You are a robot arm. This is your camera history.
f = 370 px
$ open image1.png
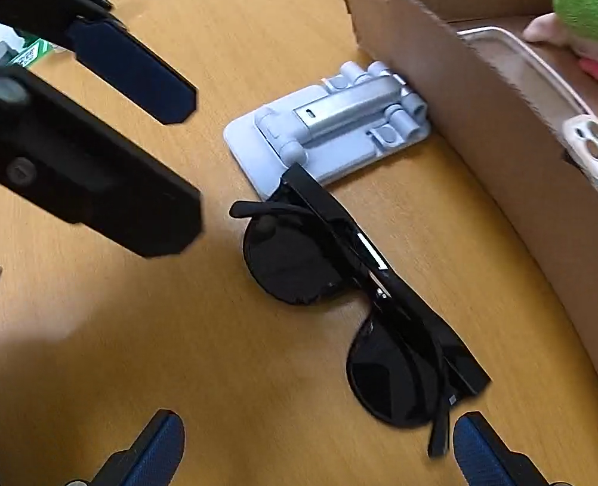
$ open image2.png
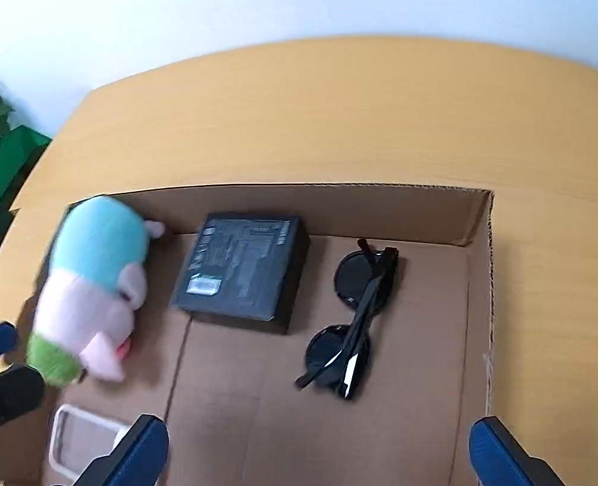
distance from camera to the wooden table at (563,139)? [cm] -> 37.5 cm
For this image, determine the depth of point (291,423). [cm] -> 27.5 cm
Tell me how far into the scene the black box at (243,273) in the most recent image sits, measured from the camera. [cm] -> 31.4 cm
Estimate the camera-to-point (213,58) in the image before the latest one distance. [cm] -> 24.7 cm
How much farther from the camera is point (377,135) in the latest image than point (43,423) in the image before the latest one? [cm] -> 28.0 cm
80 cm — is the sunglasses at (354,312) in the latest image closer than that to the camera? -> yes
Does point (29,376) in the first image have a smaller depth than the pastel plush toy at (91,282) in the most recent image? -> yes
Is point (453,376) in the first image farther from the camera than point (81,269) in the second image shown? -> no
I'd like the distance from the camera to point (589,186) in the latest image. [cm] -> 33.0 cm
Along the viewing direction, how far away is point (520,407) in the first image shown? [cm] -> 13.4 cm
